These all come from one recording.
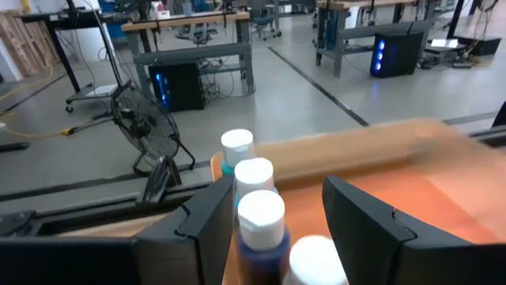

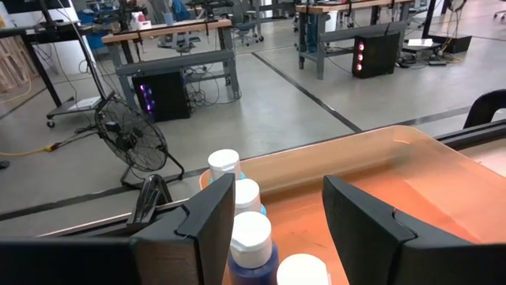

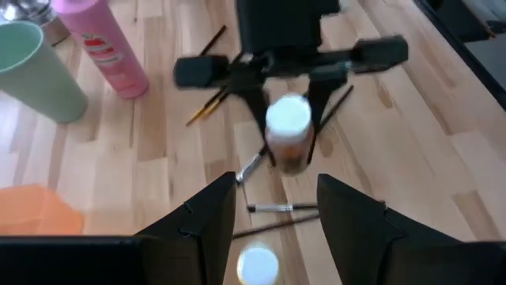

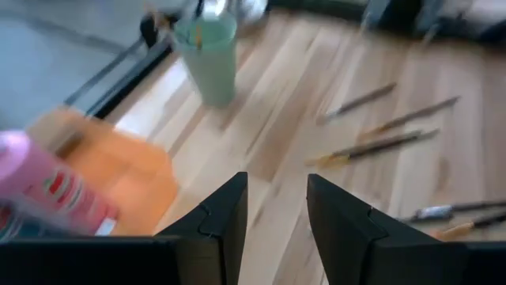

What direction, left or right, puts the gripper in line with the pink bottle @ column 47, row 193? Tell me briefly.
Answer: Should be left.
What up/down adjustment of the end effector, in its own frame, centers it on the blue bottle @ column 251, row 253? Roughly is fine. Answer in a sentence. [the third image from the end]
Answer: Go 5 centimeters down.
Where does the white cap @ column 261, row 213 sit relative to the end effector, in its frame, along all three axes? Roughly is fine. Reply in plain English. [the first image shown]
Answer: 1 centimeter left, 3 centimeters down and 2 centimeters forward in the hand's frame.
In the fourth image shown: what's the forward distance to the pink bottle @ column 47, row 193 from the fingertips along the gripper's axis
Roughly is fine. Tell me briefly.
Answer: Approximately 8 centimeters.
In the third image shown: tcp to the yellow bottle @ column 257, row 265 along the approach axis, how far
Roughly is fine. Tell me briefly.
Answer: 4 centimeters in the pointing direction.
